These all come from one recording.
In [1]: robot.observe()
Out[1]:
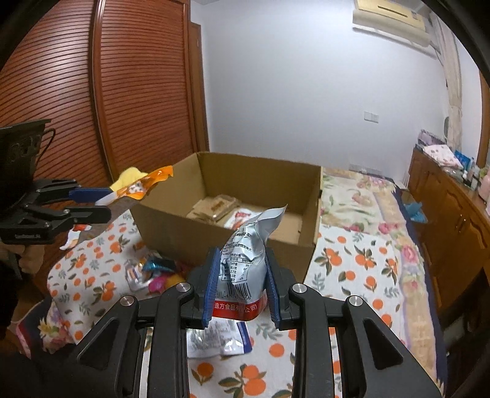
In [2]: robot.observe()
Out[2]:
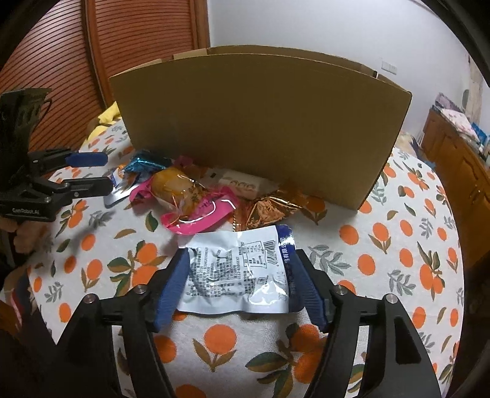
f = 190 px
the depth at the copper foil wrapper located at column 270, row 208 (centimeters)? 14.5 cm.
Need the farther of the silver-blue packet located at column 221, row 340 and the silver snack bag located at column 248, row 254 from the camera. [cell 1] The silver-blue packet.
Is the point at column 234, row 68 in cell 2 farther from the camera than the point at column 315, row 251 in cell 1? No.
